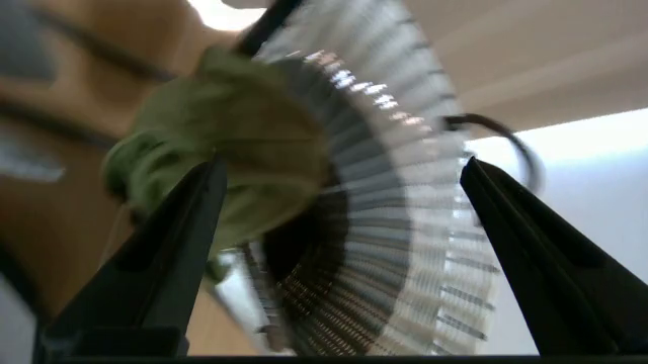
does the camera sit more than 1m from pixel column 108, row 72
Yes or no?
no
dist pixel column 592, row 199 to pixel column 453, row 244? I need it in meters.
~0.43m
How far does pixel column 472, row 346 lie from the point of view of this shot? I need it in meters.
~0.43m
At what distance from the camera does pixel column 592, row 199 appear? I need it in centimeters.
~69cm
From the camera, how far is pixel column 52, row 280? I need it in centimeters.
~54cm
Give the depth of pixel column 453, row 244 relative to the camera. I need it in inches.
~19in
